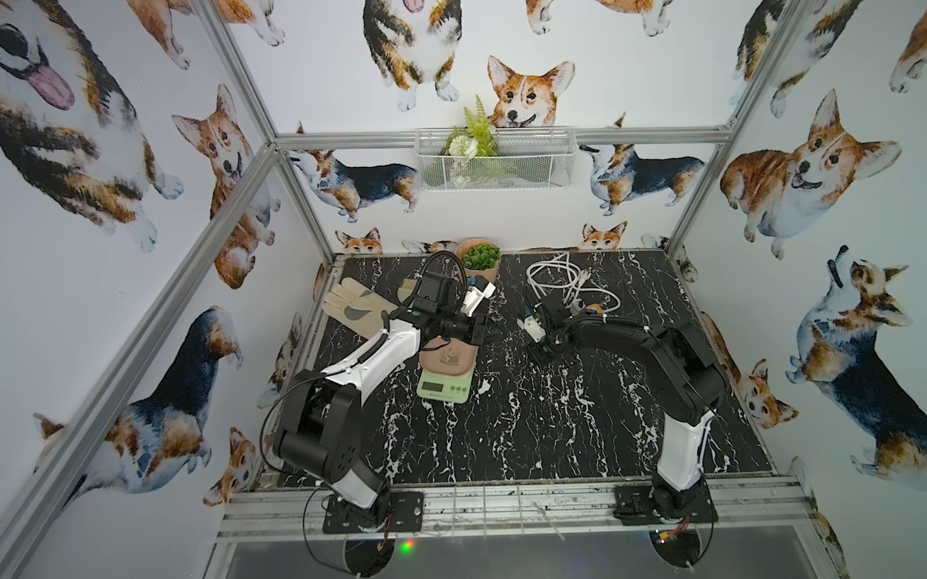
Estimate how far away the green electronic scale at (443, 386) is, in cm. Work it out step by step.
Physical span ≈ 13.8 cm
Edge pixels: (416, 385), (470, 387)
Apparent span = √((470 - 416)² + (387 - 385)²) = 54 px
Focal length ≈ 360 px
Depth = focal length · physical span / apparent span = 360 · 13.8 / 54 = 92.0 cm
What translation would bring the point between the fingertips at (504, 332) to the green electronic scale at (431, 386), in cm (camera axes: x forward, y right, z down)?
9.9, -18.1, 15.0
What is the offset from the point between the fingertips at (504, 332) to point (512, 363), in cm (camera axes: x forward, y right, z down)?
15.3, 2.9, 10.4
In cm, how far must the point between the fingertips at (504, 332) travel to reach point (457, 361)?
19.2
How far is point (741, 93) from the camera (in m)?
0.889
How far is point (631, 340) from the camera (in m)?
0.581
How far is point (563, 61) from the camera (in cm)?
83.5
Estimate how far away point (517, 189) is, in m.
0.935
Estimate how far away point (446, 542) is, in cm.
74.5
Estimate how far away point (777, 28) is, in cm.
78.4
